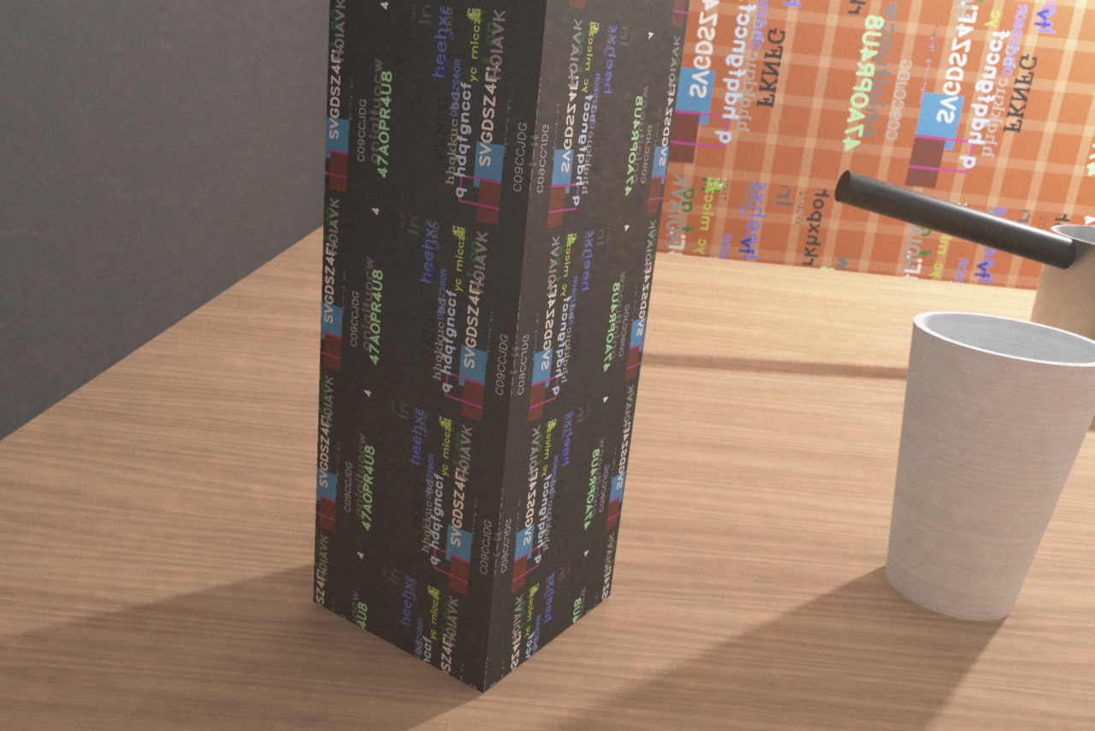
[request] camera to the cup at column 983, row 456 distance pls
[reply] Around 321 mm.
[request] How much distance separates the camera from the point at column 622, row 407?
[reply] Around 305 mm.
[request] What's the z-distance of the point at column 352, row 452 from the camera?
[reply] Around 287 mm.
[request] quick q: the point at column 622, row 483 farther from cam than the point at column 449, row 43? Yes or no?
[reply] Yes.
